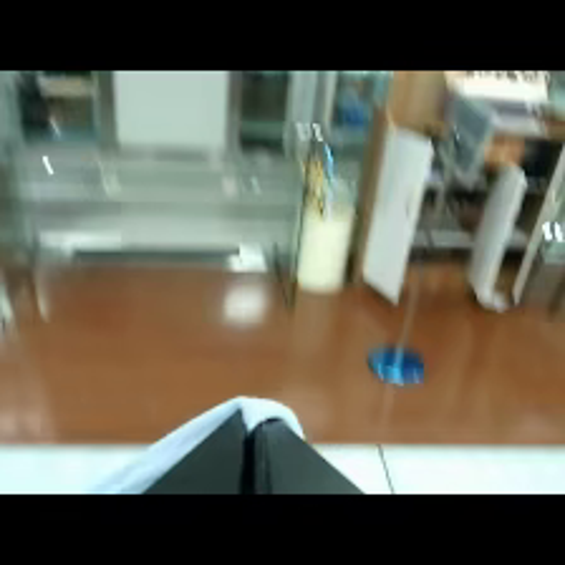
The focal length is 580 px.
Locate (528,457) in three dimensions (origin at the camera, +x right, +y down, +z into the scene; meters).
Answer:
(0.469, 0.238, 0.962)

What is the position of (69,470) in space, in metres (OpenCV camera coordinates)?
(-0.268, 0.238, 0.882)

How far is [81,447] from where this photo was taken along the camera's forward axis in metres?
0.922

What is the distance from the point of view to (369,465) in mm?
925

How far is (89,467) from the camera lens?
889 millimetres

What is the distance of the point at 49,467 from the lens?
2.899 ft

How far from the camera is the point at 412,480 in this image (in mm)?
906

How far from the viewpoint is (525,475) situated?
931 millimetres

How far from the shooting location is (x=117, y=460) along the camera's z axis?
904 mm

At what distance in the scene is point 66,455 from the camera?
90.7cm

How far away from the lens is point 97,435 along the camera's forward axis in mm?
1001
